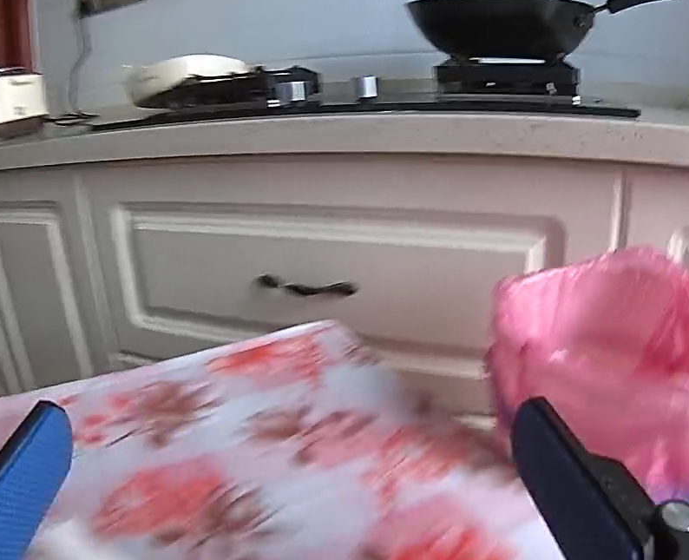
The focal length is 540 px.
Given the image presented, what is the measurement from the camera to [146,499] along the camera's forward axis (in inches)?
11.94

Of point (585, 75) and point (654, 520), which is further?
point (585, 75)

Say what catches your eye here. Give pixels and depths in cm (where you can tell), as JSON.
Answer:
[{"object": "black wok", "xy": [502, 24], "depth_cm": 65.6}, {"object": "floral-cloth table", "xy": [294, 518], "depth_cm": 29.4}, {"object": "trash bin", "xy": [641, 370]}]

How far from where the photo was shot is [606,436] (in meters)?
0.288

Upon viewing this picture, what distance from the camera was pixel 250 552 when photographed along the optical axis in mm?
268

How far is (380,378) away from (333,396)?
0.044m

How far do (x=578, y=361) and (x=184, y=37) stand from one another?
1241 millimetres

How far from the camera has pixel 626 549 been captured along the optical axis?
68 millimetres

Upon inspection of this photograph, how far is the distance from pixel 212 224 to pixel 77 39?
1.065 m

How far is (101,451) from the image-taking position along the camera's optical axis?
347 millimetres

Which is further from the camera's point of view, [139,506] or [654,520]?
[139,506]

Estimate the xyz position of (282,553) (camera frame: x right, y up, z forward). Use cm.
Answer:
(-3.1, -15.1, 26.7)

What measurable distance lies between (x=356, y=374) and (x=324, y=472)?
0.127 metres

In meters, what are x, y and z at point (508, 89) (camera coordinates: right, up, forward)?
(0.235, 0.263, 0.698)

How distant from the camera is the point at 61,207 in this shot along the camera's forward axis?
78.0 centimetres

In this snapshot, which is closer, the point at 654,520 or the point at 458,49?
the point at 654,520

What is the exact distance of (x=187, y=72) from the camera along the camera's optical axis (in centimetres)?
92.1

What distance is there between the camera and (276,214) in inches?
25.84
